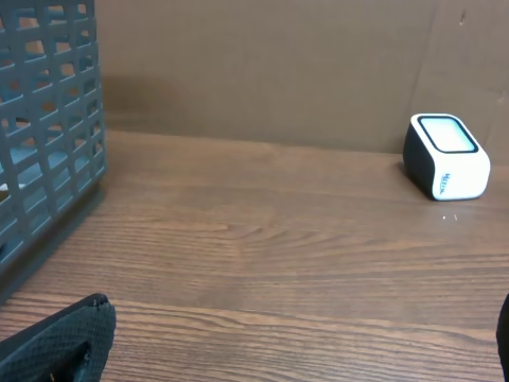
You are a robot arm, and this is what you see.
**Question:** How far must the arm move sideways so the gripper is aligned with the grey basket seen at (x=28, y=68)? Report lengths in centimeters. Return JSON. Positive means right.
**Answer:** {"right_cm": -20.2}

**Question:** How far must I push the gripper forward so the fingertips line up with the grey basket seen at (x=28, y=68)? Report lengths in centimeters. Return JSON.
**Answer:** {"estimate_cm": 20.0}

